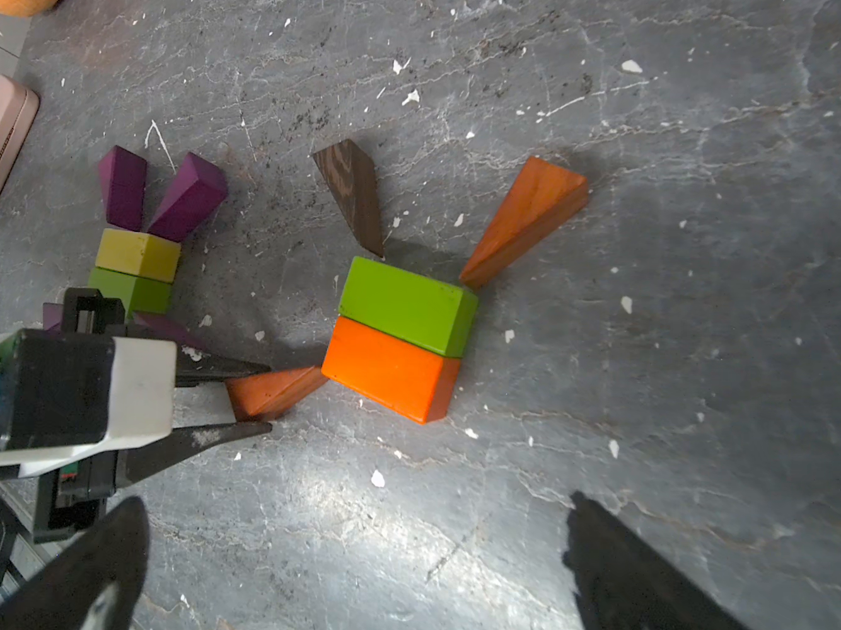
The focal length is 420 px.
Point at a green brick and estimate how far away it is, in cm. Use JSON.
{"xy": [423, 310], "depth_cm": 19.4}
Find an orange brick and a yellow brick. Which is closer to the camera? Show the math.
Orange brick: pixel (389, 370), depth ≈ 19.7 cm
Yellow brick: pixel (142, 254), depth ≈ 30.3 cm
Compare the depths: 19.7 < 30.3
Closer to the camera: orange brick
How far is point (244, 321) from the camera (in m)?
0.285
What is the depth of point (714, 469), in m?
0.160
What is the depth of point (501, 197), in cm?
21.6
